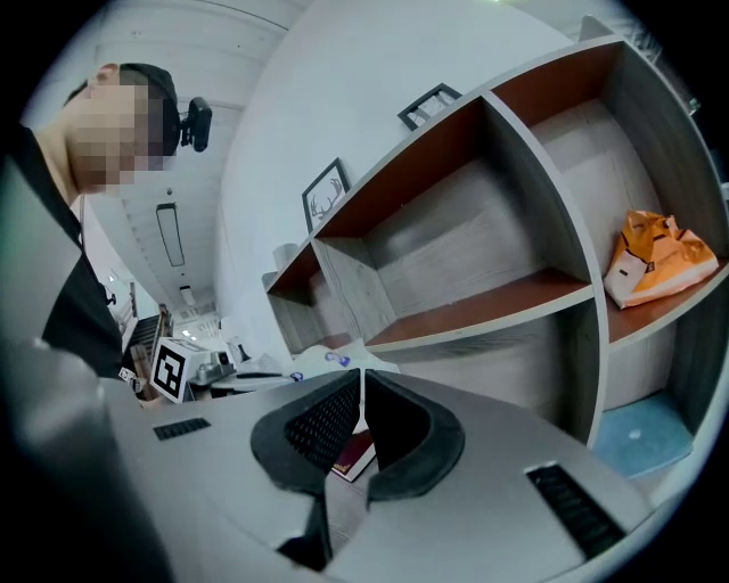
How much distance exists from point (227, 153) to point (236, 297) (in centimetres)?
141.4

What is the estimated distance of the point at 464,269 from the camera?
0.265 m

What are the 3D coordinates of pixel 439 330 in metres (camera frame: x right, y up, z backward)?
(0.088, -0.050, -0.192)

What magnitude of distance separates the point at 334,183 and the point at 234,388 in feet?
1.412

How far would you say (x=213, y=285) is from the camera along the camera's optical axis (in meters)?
2.977

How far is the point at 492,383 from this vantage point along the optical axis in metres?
0.263

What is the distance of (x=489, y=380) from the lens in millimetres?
267

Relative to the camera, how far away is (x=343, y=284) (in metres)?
0.297

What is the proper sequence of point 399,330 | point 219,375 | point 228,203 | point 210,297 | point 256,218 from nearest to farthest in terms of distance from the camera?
point 219,375, point 399,330, point 256,218, point 228,203, point 210,297

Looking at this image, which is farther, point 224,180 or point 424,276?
point 224,180

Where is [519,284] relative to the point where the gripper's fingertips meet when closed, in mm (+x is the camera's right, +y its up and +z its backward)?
(221, 59, -85)

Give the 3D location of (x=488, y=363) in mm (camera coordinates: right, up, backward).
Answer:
(228, -140, -265)

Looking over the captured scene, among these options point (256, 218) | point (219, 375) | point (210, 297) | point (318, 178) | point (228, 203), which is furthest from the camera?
point (210, 297)

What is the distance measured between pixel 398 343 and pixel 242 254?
124.4 cm

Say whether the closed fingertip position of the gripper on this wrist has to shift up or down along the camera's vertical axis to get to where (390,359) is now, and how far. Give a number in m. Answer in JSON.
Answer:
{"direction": "down", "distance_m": 0.124}

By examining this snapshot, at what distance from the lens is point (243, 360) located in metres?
1.107

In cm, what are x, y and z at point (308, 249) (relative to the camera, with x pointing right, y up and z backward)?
(-11.2, 7.6, -32.3)

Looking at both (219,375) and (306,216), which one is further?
(306,216)

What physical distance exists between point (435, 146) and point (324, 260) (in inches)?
9.14

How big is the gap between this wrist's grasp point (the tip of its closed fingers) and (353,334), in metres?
0.171

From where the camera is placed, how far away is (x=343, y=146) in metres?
0.355

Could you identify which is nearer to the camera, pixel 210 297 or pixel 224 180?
pixel 224 180

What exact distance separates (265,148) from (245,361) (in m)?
1.410

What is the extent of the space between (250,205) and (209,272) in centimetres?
311.7

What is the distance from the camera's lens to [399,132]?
0.268 m

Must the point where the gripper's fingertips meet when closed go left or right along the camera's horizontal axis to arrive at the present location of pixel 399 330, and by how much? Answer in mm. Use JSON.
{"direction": "right", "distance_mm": 62}

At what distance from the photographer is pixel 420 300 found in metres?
0.328
